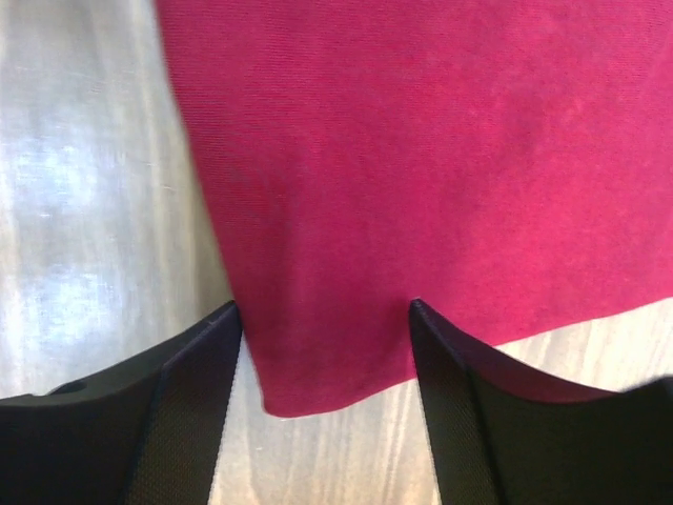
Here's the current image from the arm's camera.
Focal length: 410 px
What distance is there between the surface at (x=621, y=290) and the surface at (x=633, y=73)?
Just about 10 cm.

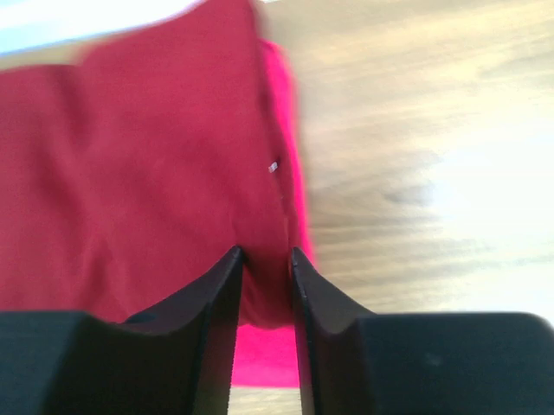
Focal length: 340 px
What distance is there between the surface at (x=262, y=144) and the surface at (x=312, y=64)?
Just about 8 cm.

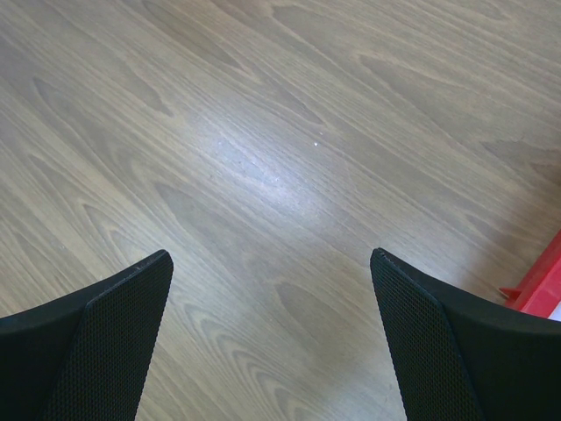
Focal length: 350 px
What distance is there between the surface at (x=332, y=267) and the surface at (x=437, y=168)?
Just about 12 cm.

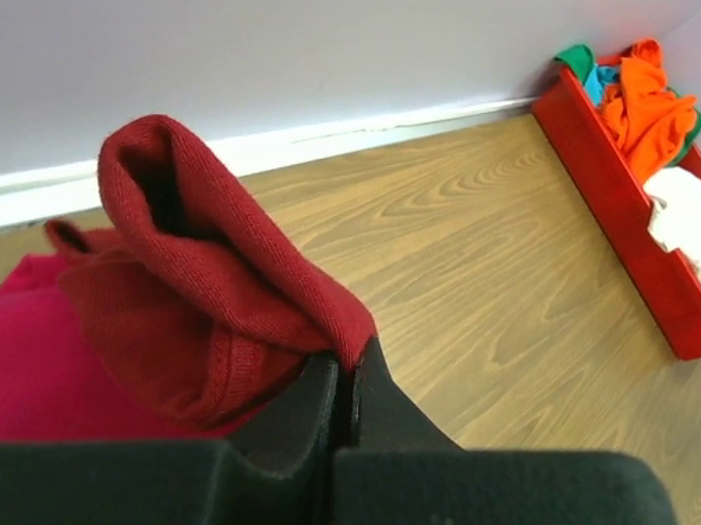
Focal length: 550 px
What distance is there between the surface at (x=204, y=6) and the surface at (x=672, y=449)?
Just about 66 cm.

